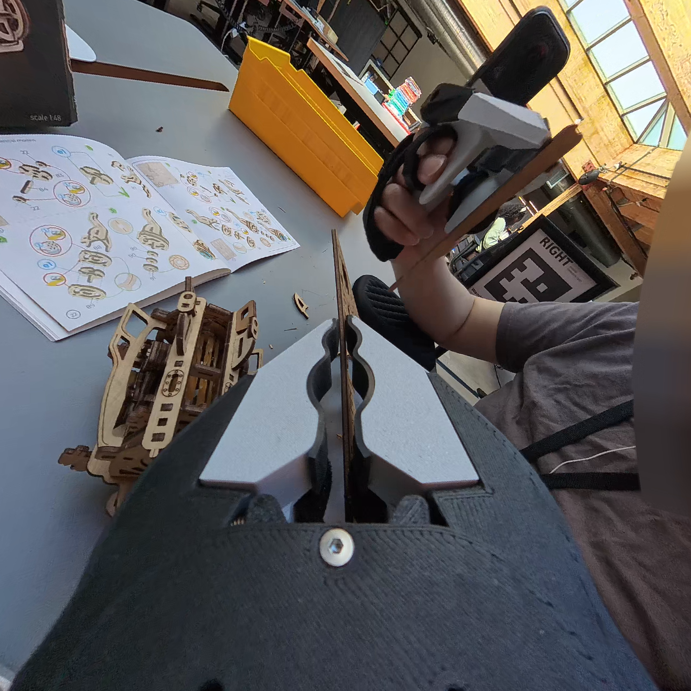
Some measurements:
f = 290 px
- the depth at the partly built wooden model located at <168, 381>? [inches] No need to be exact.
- 5 inches.
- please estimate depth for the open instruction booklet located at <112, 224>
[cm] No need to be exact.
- 22 centimeters.
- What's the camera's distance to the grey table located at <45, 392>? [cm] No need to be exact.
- 15 centimeters.
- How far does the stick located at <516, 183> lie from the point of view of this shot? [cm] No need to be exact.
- 14 centimeters.
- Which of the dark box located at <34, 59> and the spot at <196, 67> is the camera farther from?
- The spot at <196, 67>.
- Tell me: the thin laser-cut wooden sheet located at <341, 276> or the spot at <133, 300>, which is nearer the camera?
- The thin laser-cut wooden sheet located at <341, 276>.
